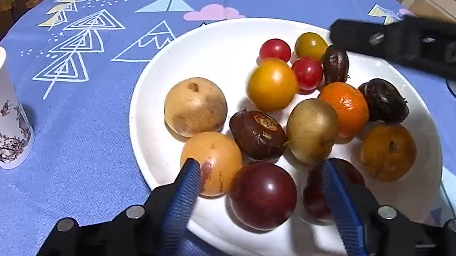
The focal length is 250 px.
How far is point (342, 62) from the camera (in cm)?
22.0
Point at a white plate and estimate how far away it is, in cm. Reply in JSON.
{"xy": [220, 52], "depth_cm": 24.7}
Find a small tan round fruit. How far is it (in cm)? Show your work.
Position in the image: (195, 103)
Endpoints: (164, 113), (225, 99)
Size in pixels = sqrt((225 - 164)^2 + (113 - 99)^2) = 63 px
True size: about 4.3 cm
Distance from the camera = focal length * true size / size in pixels = 250 * 4.3 / 63 = 17.1 cm
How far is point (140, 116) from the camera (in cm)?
15.6
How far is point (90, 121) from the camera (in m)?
0.181
